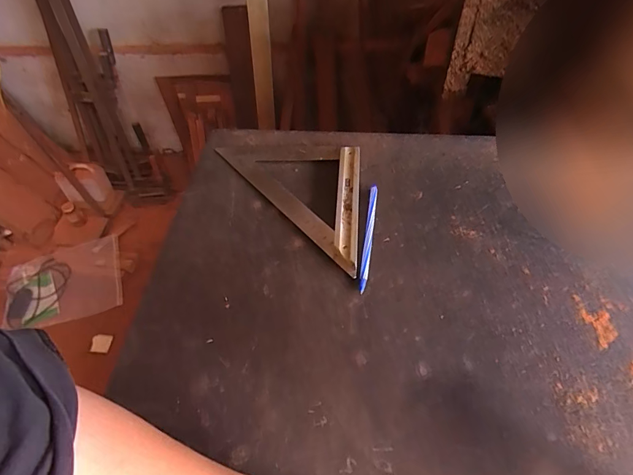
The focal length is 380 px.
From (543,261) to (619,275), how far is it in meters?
0.069

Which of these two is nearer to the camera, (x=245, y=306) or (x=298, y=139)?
(x=245, y=306)

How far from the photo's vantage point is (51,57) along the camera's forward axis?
1215mm

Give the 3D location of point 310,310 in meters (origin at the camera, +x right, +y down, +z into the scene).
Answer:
(-0.006, 0.071, 0.365)

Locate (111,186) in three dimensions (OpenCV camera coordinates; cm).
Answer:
(-77.2, -19.3, 142.6)

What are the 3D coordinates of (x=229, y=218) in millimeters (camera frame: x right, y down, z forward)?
(-100, -22, 436)

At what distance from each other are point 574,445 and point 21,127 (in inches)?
61.46

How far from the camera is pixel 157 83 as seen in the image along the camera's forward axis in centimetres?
130.1

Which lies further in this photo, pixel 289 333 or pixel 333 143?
pixel 333 143

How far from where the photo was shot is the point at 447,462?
291 mm

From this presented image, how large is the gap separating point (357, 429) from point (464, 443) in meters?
0.083

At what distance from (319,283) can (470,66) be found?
0.519 m

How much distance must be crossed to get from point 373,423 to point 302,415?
59 mm

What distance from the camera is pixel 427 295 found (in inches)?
14.68

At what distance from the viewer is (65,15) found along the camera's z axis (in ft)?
3.376

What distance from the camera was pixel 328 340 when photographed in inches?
13.77

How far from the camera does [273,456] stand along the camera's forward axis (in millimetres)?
301

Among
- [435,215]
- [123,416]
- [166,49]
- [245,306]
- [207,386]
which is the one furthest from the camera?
[166,49]

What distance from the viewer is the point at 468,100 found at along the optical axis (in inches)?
27.98

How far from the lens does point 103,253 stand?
51.74 inches

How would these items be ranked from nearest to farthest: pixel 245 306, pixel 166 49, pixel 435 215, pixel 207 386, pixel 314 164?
pixel 207 386, pixel 245 306, pixel 435 215, pixel 314 164, pixel 166 49

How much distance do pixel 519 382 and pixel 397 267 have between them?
0.146 meters

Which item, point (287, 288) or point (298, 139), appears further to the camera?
point (298, 139)
